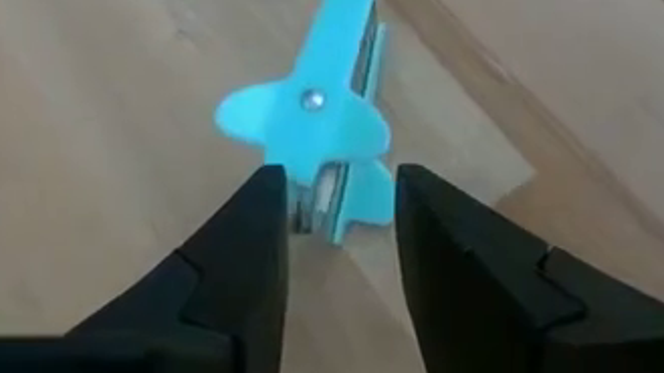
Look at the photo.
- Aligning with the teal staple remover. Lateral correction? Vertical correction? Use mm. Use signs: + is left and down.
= 4, 0
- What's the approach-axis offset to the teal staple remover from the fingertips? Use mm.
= 32
